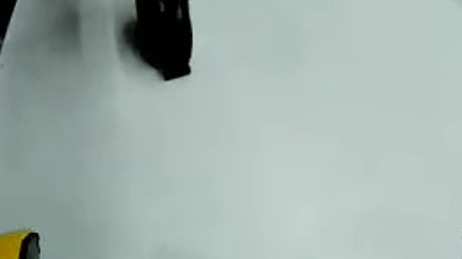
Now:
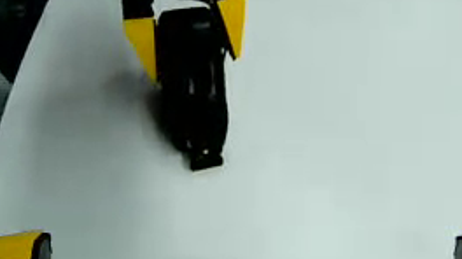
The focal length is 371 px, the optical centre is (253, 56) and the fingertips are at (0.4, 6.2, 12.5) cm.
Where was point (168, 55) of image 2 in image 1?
out of view
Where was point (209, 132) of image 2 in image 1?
[178, 48]
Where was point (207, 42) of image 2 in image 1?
out of view
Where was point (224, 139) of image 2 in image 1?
[191, 54]
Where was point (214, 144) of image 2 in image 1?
[183, 56]
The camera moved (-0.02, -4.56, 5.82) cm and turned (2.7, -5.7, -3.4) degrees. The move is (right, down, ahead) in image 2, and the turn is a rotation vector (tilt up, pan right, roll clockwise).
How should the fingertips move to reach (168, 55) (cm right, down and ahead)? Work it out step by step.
Match in image 1: out of view, so can't triangulate
Depth ≈ 24.1 cm
Right of the camera = (x − centre x) × depth ÷ focal length = (168 − 253) × 24.1 ÷ 371 = -5.5 cm
Down from the camera = (y − centre y) × depth ÷ focal length = (55 − 56) × 24.1 ÷ 371 = -0.1 cm
Offset = (right, down, depth) − fingertips = (-5.5, -0.1, 24.1) − (0.4, 6.2, 12.5) = (-5.9, -6.3, 11.6) cm
Is that point where the fingertips would close? no
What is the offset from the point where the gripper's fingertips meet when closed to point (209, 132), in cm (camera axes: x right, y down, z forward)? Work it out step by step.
Match in image 1: (178, 48)
Lens distortion: small
Corrected for the turn = (178, 48) rotated by (-2.7, 5.7, 3.4) degrees = (216, 62)
Shift in y = 62 − 132 = -70 px
Pixels from centre = 62 − 56 = 6 px
Depth = (focal length × move down − pixels from centre × move ahead) ÷ shift = (371 × (-4.56) − 6 × 5.82) ÷ (-70) = (-1691.76 − 34.92) ÷ (-70) = -1726.68 ÷ (-70) = 24.7 cm
Right of the camera = (x − centre x) × depth ÷ focal length = (209 − 253) × 24.7 ÷ 371 = -2.9 cm
Down from the camera = (y − centre y) × depth ÷ focal length = (132 − 56) × 24.7 ÷ 371 = 5.1 cm
Offset = (right, down, depth) − fingertips = (-2.9, 5.1, 24.7) − (0.4, 6.2, 12.5) = (-3.3, -1.1, 12.2) cm
Is that point where the fingertips would close? no
